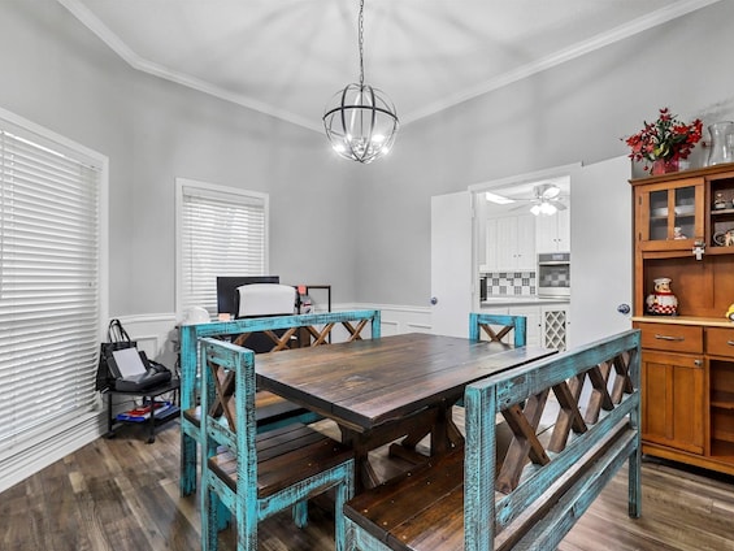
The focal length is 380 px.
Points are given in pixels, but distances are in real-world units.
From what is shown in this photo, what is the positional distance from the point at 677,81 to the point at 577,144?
2.37 feet

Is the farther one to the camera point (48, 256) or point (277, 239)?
point (277, 239)

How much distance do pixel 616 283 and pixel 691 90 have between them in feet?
4.71

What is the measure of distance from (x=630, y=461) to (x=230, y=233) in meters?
3.75

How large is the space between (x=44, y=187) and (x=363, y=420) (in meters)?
2.81

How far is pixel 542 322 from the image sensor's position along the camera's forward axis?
4943 mm

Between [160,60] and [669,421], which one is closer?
[669,421]

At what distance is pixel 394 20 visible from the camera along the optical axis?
284 centimetres

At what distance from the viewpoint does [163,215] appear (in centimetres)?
351

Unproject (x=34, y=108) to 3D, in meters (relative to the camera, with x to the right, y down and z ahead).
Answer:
(-2.13, -1.07, 2.47)

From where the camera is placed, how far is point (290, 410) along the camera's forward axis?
1900 mm

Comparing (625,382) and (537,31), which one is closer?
(625,382)

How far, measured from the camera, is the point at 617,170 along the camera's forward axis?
2806 mm

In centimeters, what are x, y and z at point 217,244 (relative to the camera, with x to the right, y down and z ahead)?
(-154, -31, 393)

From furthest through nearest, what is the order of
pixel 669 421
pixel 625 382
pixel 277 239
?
pixel 277 239 → pixel 669 421 → pixel 625 382

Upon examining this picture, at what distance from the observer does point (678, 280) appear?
264cm

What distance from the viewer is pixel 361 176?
16.5 ft

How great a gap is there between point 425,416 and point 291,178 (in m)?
3.26

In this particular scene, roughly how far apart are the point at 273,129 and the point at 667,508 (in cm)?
456

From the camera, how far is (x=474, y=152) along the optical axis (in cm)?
388

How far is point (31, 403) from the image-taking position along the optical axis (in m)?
2.48

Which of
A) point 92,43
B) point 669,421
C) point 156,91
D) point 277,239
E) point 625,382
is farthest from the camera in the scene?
point 277,239

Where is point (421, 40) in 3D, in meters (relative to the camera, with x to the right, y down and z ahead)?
(0.45, -1.91, 3.09)
